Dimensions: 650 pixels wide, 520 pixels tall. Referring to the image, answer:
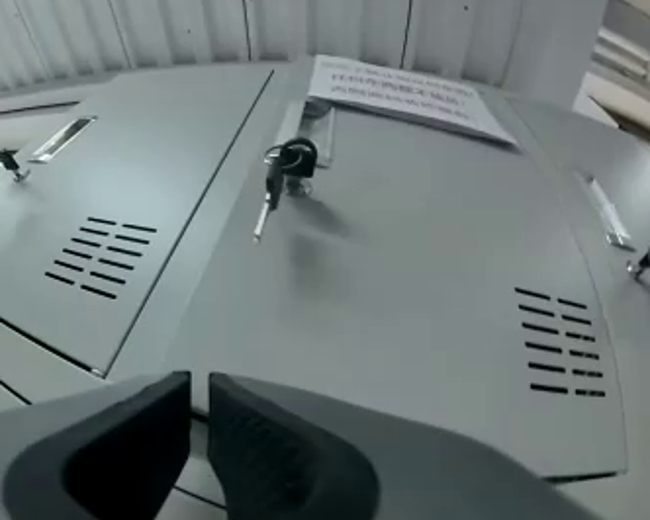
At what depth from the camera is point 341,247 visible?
0.591ft

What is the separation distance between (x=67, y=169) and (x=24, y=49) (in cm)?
212.1

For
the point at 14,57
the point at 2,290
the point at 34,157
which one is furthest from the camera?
the point at 14,57

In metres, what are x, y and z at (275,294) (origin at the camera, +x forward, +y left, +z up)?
(0.157, 0.026, -0.019)

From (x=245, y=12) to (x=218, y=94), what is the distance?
46.49 inches

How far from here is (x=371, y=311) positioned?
6.70 inches

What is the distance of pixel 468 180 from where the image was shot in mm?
254

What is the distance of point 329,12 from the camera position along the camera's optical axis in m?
1.073

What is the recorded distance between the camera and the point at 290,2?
3.376 feet

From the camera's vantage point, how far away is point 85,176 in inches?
7.84

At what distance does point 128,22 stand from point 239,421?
181.5cm

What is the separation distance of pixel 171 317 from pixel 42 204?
0.180 metres

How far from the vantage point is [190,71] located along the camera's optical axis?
1.182 ft

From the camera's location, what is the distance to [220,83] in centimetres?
33.1

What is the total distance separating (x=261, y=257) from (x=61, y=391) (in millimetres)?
132

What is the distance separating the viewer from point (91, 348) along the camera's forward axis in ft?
0.394

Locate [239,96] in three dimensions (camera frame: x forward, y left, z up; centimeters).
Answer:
(30.9, 8.9, 19.4)

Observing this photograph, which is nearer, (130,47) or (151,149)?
(151,149)

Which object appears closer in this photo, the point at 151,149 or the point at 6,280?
the point at 6,280

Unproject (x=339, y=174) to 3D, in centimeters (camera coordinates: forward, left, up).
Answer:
(22.9, -1.3, 6.4)

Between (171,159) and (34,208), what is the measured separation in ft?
0.449

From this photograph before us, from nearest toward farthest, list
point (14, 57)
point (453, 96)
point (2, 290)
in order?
1. point (2, 290)
2. point (453, 96)
3. point (14, 57)

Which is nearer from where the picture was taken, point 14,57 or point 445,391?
point 445,391
